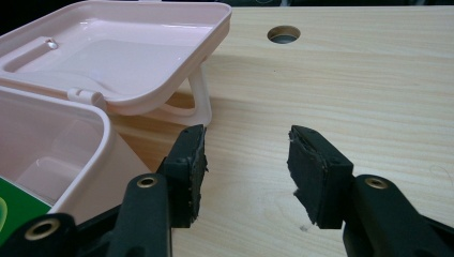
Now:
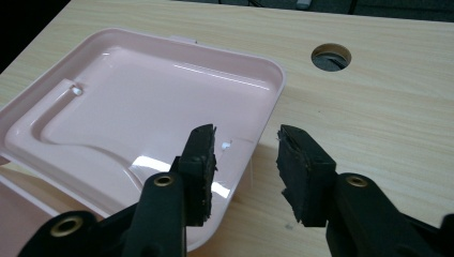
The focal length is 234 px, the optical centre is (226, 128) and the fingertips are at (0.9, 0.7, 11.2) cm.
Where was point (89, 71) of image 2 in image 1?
[66, 33]
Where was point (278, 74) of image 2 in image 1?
[226, 11]
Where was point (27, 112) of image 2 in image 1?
[2, 57]
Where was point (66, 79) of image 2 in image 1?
[43, 36]
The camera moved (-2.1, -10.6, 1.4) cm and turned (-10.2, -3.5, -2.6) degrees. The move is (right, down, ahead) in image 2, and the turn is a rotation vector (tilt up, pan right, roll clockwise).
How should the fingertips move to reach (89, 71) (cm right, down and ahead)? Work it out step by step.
Match in image 1: (66, 33)
Lens distortion: small
With the camera's turn undone = (66, 33) rotated by (10.2, 3.5, 2.6) degrees = (78, -22)
Disparity in y = -22 - 71 = -93 px
Pixels from centre = -22 - 128 = -150 px
Depth = (focal length · move down - pixels from centre · move ahead) / disparity = (234 · (-10.6) - (-150) · 1.4) / (-93) = (-2480.4 - (-210)) / (-93) = -2270.4 / (-93) = 24.4 cm
Right of the camera ≈ -14.5 cm
Down from the camera ≈ -6.0 cm
Offset = (right, down, depth) - fingertips = (-14.5, -6.0, 24.4) - (0.9, 0.7, 11.2) = (-15.4, -6.7, 13.2) cm
Would closing now pinch that exact spot? no
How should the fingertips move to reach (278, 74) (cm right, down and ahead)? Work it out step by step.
Match in image 1: (226, 11)
Lens distortion: small
With the camera's turn undone = (226, 11) rotated by (10.2, 3.5, 2.6) degrees = (248, -47)
Disparity in y = -47 - 74 = -121 px
Pixels from centre = -47 - 128 = -175 px
Depth = (focal length · move down - pixels from centre · move ahead) / disparity = (234 · (-10.6) - (-175) · 1.4) / (-121) = (-2480.4 - (-245)) / (-121) = -2235.4 / (-121) = 18.5 cm
Right of the camera = (x - centre x) · depth / focal length = (278 - 226) · 18.5 / 234 = 4.1 cm
Down from the camera = (y - centre y) · depth / focal length = (74 - 128) · 18.5 / 234 = -4.3 cm
Offset = (right, down, depth) - fingertips = (4.1, -4.3, 18.5) - (0.9, 0.7, 11.2) = (3.2, -5.0, 7.3) cm
Would closing now pinch that exact spot? no
